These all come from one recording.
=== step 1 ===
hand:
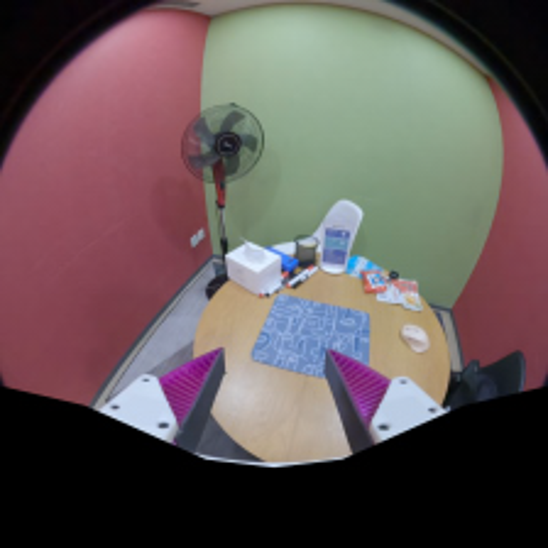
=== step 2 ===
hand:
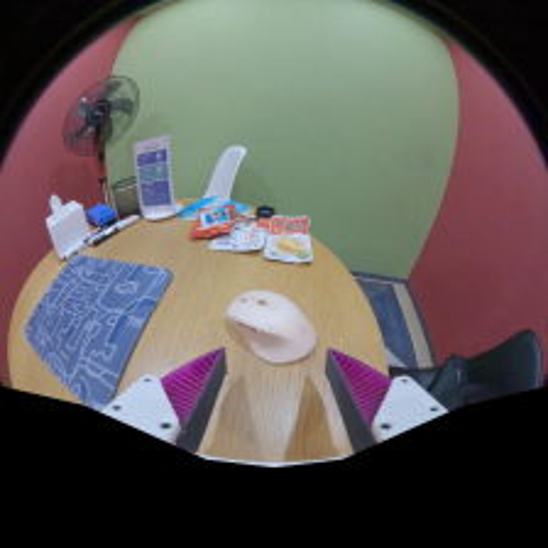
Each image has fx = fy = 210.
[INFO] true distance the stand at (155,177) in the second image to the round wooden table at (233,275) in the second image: 31.2 centimetres
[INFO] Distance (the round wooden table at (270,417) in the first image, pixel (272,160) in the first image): 145.0 centimetres
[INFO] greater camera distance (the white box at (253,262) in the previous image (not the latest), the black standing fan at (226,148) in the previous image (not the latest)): the black standing fan
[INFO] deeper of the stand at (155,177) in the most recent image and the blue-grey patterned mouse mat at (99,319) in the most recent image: the stand
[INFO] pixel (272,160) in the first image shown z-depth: 133.9 centimetres
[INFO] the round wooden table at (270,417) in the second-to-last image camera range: 38.1 centimetres
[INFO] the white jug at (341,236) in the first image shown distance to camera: 70.7 centimetres
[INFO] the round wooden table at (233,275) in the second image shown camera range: 32.7 centimetres
